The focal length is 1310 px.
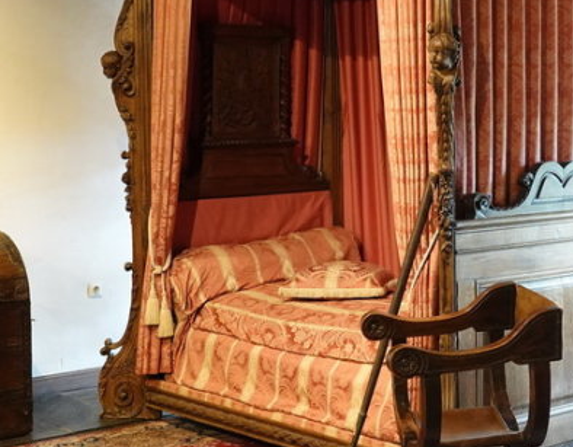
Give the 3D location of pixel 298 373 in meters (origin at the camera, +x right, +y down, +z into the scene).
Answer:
(0.05, 0.58, 5.14)

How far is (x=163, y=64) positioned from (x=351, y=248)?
1.30 meters

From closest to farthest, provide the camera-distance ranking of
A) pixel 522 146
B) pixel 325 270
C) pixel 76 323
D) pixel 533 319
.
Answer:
pixel 533 319, pixel 522 146, pixel 325 270, pixel 76 323

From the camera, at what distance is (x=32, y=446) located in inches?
219

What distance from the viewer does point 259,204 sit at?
6.30 meters

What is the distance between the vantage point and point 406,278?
14.9 feet

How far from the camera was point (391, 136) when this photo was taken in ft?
15.3

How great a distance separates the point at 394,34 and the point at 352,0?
170 centimetres

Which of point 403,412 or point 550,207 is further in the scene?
point 550,207

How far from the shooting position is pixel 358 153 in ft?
20.8

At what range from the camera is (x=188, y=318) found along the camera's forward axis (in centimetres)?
580

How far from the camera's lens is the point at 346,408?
16.1 ft

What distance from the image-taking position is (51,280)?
6826 millimetres

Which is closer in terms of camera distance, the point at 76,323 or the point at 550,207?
the point at 550,207

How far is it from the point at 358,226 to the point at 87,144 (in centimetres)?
156

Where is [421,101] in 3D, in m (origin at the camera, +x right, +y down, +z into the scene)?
(0.47, -0.43, 4.54)

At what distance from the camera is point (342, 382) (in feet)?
16.2

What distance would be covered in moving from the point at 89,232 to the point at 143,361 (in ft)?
4.30

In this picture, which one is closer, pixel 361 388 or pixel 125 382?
pixel 361 388

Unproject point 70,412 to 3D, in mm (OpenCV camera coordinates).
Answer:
(-982, 860, 6085)

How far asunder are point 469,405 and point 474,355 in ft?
2.66

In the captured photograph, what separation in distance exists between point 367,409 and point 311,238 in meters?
1.81

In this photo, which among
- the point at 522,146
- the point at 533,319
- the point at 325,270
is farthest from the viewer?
the point at 325,270
